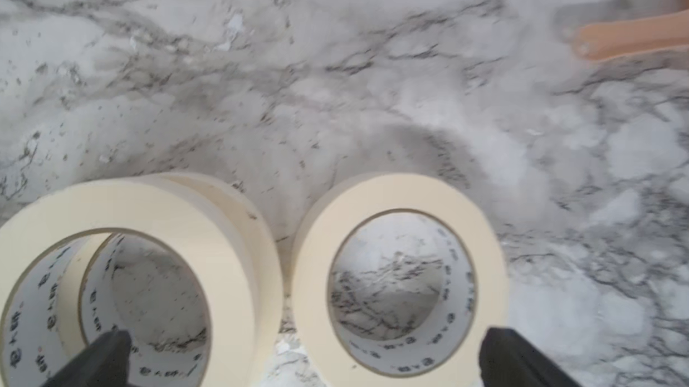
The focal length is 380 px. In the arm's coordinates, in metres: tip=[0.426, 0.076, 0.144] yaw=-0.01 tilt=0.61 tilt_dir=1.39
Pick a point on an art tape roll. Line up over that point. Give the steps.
Art tape roll: at (401, 375)
Going straight down, the gripper lands at: (276, 279)
Gap right in the picture ≈ 0.064 m
Gap up in the picture ≈ -0.045 m
Picture right, in the arm's axes = (cos(yaw), sin(yaw)) = (cos(-0.01), sin(-0.01)) = (1.000, -0.010)
Picture up, in the arm's axes = (-sin(yaw), cos(yaw)) = (0.010, 1.000)
Move = gap right × picture right + gap up × picture up = 0.064 × (1.000, -0.010) + (-0.045) × (0.010, 1.000) = (0.064, -0.046) m
New position = tip + move = (0.426, 0.076) + (0.064, -0.046) = (0.490, 0.030) m
Length of the move = √(0.064² + (-0.046)²) = 0.079 m
Already lined up (within 0.02 m)? 0.079 ≥ 0.02, so no
